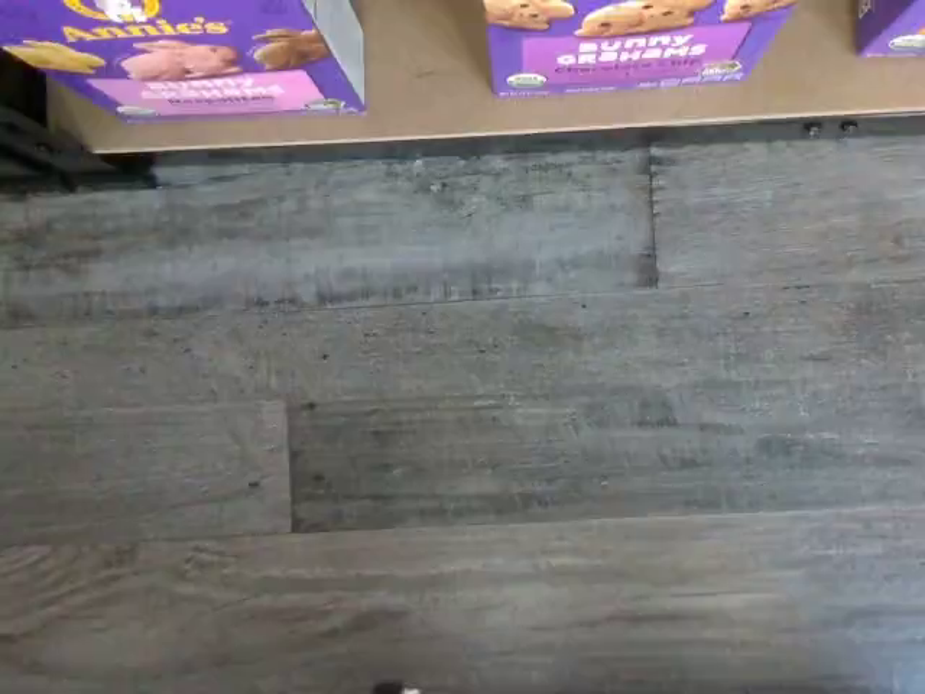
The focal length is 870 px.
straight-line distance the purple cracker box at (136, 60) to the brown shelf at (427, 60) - 0.166 metres
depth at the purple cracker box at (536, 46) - 0.416 metres
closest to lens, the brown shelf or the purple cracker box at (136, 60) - The purple cracker box
